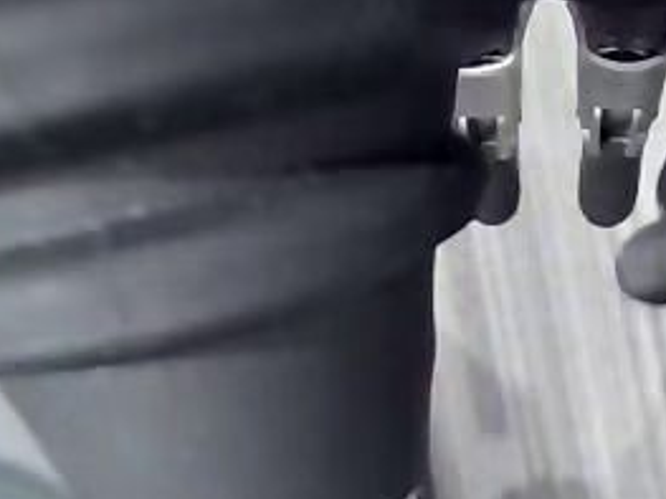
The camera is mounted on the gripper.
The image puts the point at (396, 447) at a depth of 6.5 cm.
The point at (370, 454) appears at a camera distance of 6.3 cm.
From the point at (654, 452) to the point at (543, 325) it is 13.1 cm.
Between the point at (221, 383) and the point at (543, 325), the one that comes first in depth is the point at (221, 383).
